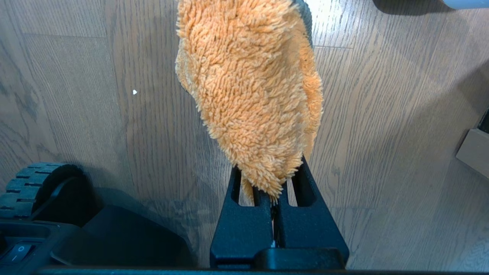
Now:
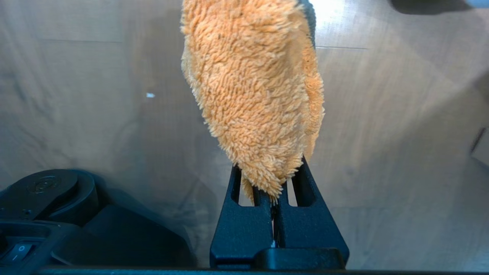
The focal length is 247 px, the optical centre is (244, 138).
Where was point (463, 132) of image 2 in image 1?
[447, 133]
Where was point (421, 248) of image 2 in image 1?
[407, 249]
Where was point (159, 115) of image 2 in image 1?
[144, 112]
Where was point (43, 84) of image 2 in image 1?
[26, 79]
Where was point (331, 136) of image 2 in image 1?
[317, 136]
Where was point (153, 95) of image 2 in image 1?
[138, 92]
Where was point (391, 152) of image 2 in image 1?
[376, 153]
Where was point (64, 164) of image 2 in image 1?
[48, 160]
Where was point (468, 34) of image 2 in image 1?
[451, 36]
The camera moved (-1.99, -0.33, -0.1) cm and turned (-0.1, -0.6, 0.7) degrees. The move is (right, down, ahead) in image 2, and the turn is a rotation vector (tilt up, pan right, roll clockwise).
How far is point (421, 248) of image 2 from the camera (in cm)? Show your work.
Match in image 1: (407, 249)
Lens distortion: small
With the camera's turn undone = (407, 249) rotated by (0.1, 0.6, -0.7) degrees = (412, 247)
Shift in x = 412 - 421 = -9 px, too small to triangulate
Depth ≈ 53.2 cm
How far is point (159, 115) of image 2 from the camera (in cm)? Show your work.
Match in image 1: (144, 112)
Lens distortion: small
With the camera's turn undone = (144, 112) rotated by (0.1, 0.6, -0.7) degrees = (147, 113)
Shift in x = 147 - 159 = -12 px
Pixels from centre = 147 - 244 = -97 px
Depth = (focal length · move right - pixels from centre · move ahead) / shift = (247 · (-1.99) - (-97) · (-0.1)) / (-12) = (-491.53 - 9.7) / (-12) = -501.23 / (-12) = 41.8 cm
